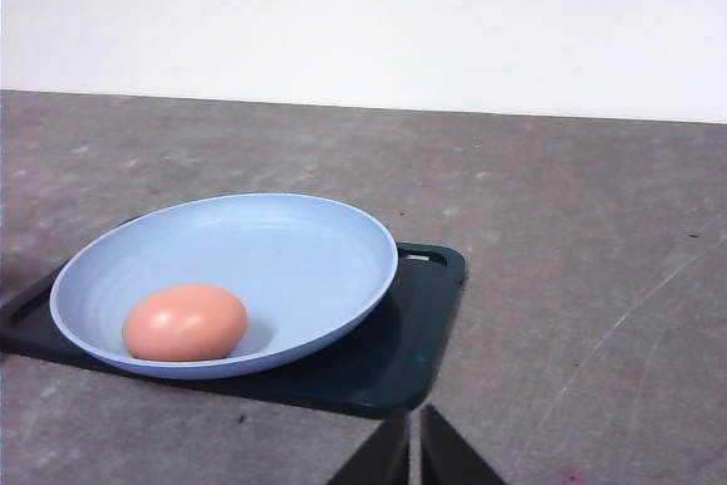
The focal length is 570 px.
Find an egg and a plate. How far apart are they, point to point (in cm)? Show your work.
Egg: pixel (188, 322), depth ≈ 27.9 cm
Plate: pixel (308, 263), depth ≈ 38.6 cm
Offset across the image ≈ 5.1 cm
Depth offset = 38.6 − 27.9 = 10.7 cm
Total distance = √(offset across the image² + depth offset²) = √(5.1² + 10.7²) = 11.9 cm
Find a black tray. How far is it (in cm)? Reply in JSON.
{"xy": [378, 370], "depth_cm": 30.3}
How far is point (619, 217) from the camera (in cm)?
46.2
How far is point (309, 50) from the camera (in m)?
0.704
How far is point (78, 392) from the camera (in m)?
0.300
